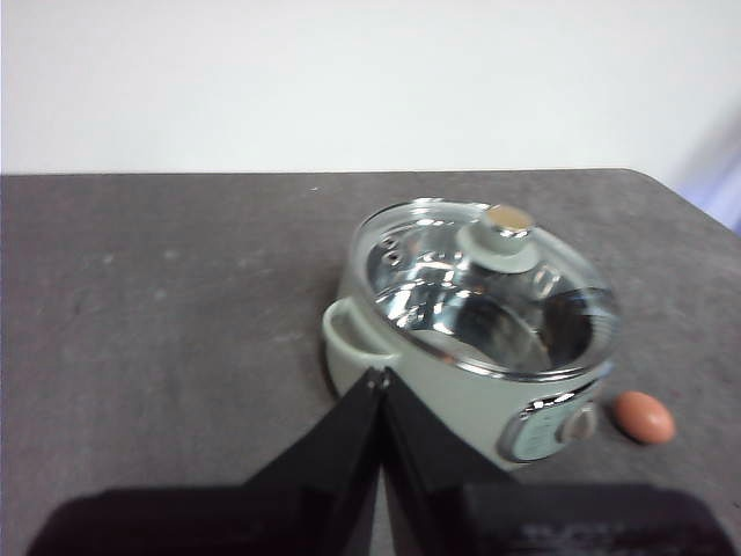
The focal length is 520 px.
### If the photo were rotated 180 degrees, would the lid be to the left or right of the brown egg located at [644, 417]?
right

### If this image had been mistakenly mirrored left-to-right, on which side of the brown egg located at [644, 417] would the lid appear, right or left?
right

### Claim one: the lid is longer than the brown egg located at [644, 417]. Claim two: the lid is shorter than the brown egg located at [644, 417]. Which one can be rejected, claim two or claim one?
claim two

### Could a hand that only just wraps around the brown egg located at [644, 417] manage to wrap around the lid?
no

